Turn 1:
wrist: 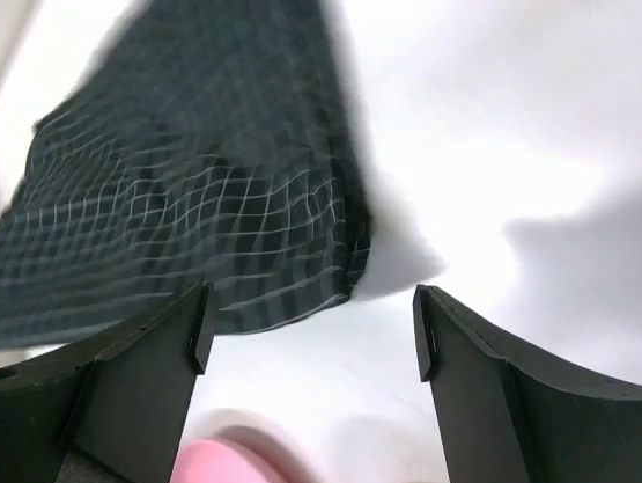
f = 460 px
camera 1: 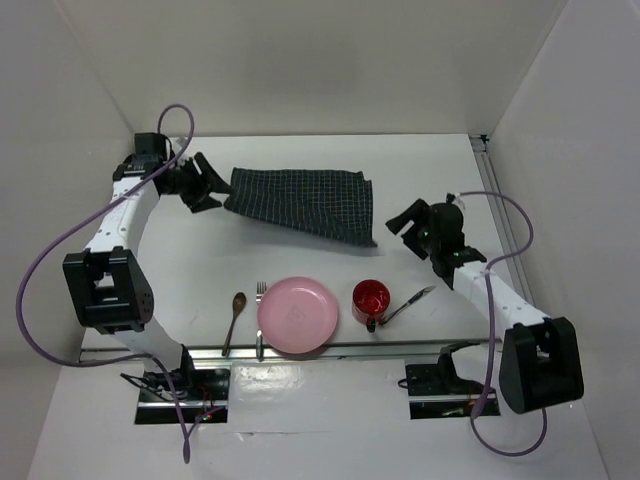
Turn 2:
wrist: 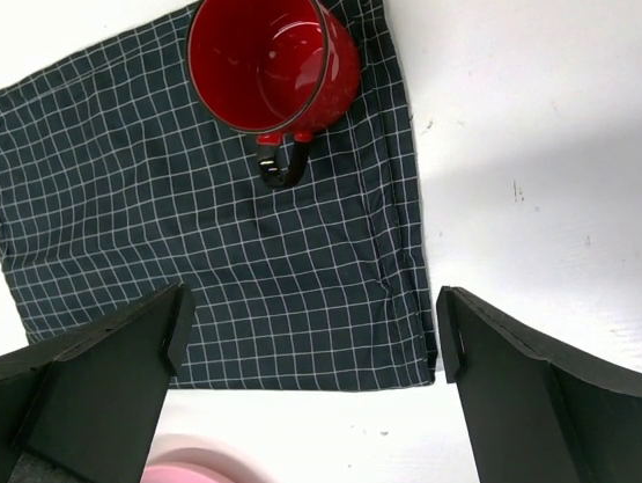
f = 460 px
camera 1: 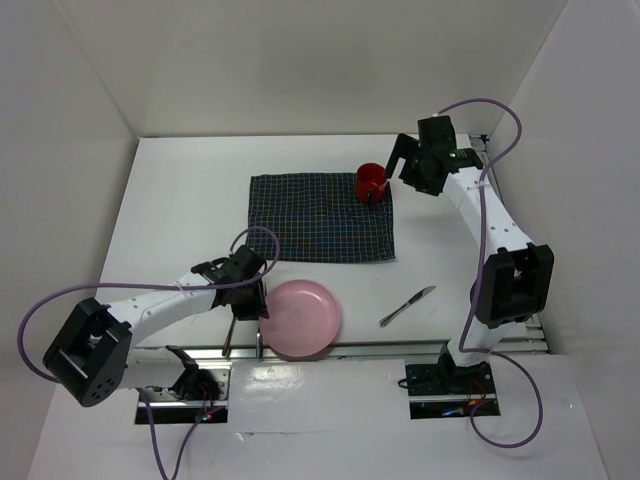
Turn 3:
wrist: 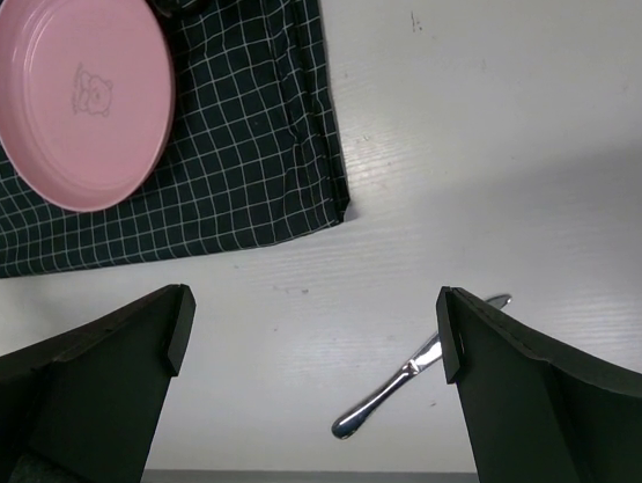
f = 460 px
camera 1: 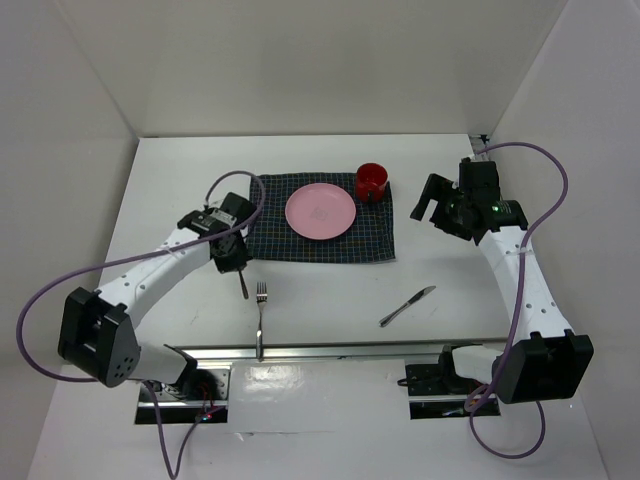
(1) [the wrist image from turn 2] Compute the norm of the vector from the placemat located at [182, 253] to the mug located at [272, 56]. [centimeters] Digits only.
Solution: 17.4
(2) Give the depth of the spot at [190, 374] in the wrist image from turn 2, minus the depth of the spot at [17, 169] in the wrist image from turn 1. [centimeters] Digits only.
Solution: -26.9
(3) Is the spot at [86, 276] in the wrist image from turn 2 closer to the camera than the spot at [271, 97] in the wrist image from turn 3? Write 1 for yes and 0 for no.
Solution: 0
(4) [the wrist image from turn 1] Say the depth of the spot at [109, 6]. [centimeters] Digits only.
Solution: 44.2
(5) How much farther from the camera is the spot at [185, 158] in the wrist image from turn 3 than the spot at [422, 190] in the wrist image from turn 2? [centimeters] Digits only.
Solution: 5.6
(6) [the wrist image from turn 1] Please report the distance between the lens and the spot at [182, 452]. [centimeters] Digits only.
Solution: 39.8
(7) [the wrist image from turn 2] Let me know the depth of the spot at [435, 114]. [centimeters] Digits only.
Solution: 30.4
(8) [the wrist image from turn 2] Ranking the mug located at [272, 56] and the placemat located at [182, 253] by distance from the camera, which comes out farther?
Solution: placemat
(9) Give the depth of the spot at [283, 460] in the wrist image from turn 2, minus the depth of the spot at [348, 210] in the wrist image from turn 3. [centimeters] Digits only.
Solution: 6.0
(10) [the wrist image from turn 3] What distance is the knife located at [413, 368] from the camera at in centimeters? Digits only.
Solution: 35.0
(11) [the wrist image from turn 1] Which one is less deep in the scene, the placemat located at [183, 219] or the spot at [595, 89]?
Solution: spot at [595, 89]
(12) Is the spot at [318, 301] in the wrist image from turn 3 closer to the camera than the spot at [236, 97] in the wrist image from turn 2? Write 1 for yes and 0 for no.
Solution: 0
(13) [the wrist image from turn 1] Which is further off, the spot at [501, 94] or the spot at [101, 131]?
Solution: spot at [101, 131]
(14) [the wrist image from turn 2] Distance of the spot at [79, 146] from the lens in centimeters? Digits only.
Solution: 40.4
